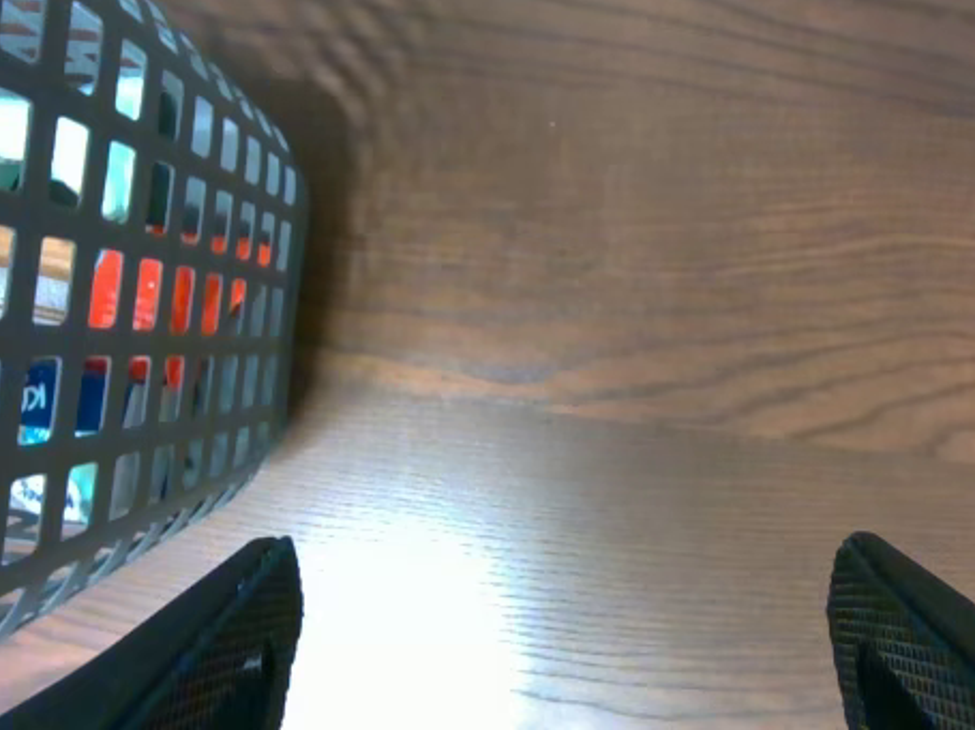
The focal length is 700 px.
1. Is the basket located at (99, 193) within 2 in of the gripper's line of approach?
No
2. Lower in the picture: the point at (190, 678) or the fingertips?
The point at (190, 678)
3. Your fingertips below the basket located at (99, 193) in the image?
Yes
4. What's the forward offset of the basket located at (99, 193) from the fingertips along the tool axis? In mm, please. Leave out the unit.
141
